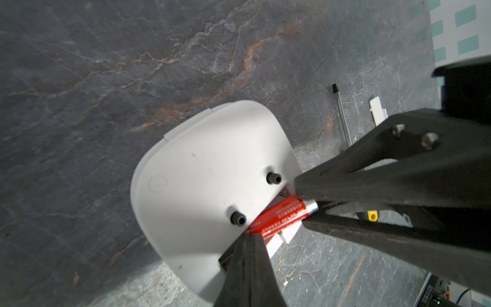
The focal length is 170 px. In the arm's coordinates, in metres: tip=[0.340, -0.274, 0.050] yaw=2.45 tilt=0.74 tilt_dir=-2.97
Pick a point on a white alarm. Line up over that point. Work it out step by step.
White alarm: pixel (202, 173)
Spot straight below the gripper: (222, 225)
Gap right in the picture: about -0.022 m
Gap up in the picture: about 0.038 m
Picture right, in the arm's axes = (cos(yaw), sin(yaw)) = (cos(2.45), sin(2.45)) = (-0.770, 0.638)
Picture up, in the arm's axes = (-sin(yaw), cos(yaw)) = (-0.638, -0.770)
Move = gap right * picture right + gap up * picture up = -0.022 * (-0.770, 0.638) + 0.038 * (-0.638, -0.770) = (-0.007, -0.043) m
Target = tip + move = (0.340, -0.274) + (-0.007, -0.043) = (0.333, -0.317) m
Length of the move = sqrt((-0.007)^2 + (-0.043)^2) = 0.044 m
Lined up before moving (within 0.02 m)? 0.044 >= 0.02, so no
